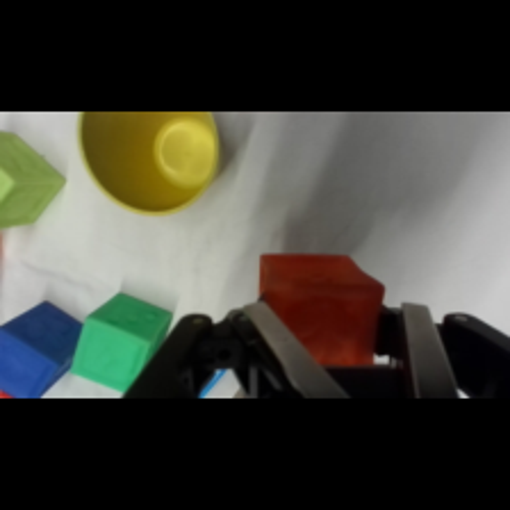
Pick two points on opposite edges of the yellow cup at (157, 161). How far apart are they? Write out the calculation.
Real span ≈ 9.7 cm
Edge pixels: (85, 161), (217, 161)
Span in pixels = 217 - 85 = 132 px
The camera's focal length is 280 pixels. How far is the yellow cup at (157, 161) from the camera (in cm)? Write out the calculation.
Distance from the camera = focal length × real span / span in pixels = 280 × 9.7 / 132 = 20.6 cm
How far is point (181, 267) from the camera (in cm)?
25.3
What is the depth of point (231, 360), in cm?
10.7
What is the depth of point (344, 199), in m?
0.230
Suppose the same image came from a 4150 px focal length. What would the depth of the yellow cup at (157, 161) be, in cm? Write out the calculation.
Distance from the camera = focal length × real span / span in pixels = 4150 × 9.7 / 132 = 305.0 cm
